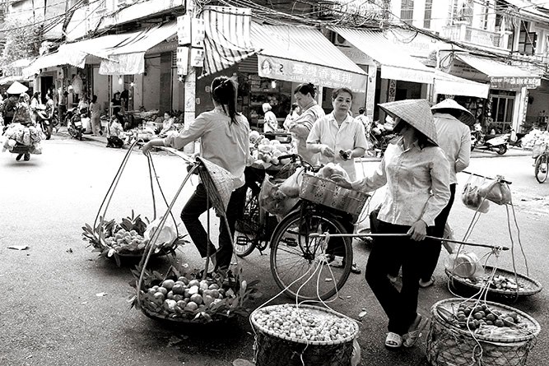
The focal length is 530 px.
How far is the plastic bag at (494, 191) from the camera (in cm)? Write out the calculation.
Opposite edges: (478, 191), (511, 191)
True size ≈ 27.1 cm
Apparent size = 511 - 478 = 33 px
Distance from the camera = focal length × true size / apparent size = 530 × 27.1 / 33 = 435.2 cm
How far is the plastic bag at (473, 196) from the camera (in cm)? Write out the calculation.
Opposite edges: (463, 190), (489, 207)
True size ≈ 26.9 cm
Apparent size = √((489 - 463)² + (207 - 190)²) = 31 px
Distance from the camera = focal length × true size / apparent size = 530 × 26.9 / 31 = 459.9 cm
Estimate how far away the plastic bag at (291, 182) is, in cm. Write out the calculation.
Opposite edges: (301, 167), (292, 197)
True size ≈ 25.7 cm
Apparent size = √((301 - 292)² + (197 - 167)²) = 31 px
Distance from the camera = focal length × true size / apparent size = 530 × 25.7 / 31 = 439.4 cm
